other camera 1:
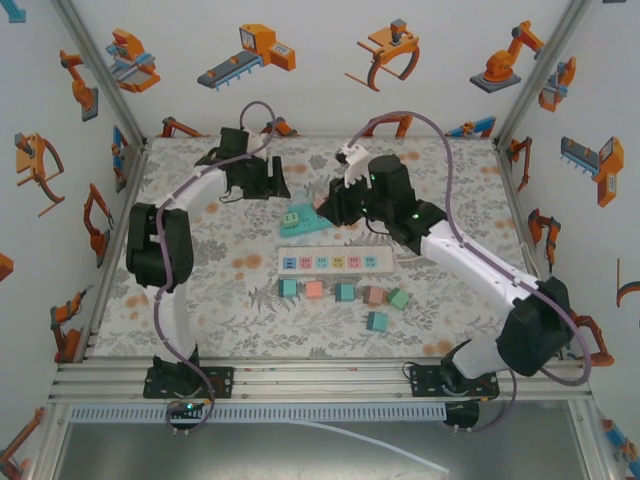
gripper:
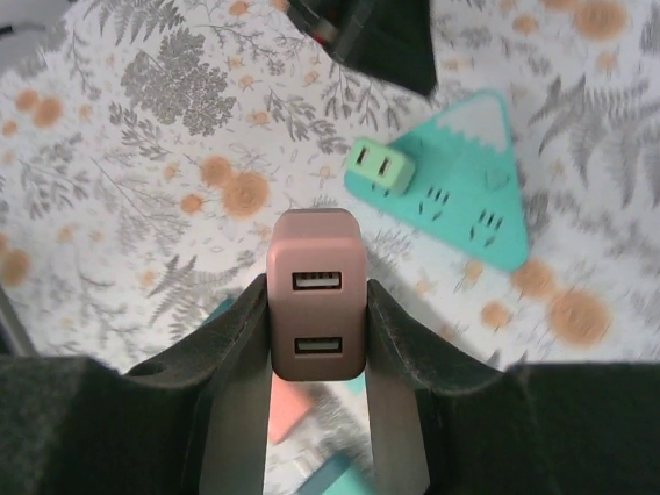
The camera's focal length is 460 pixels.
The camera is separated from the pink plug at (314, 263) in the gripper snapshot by 4.6 inches.
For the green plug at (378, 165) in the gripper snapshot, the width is 1.1 inches.
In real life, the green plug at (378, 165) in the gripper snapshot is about 1.8 inches long.
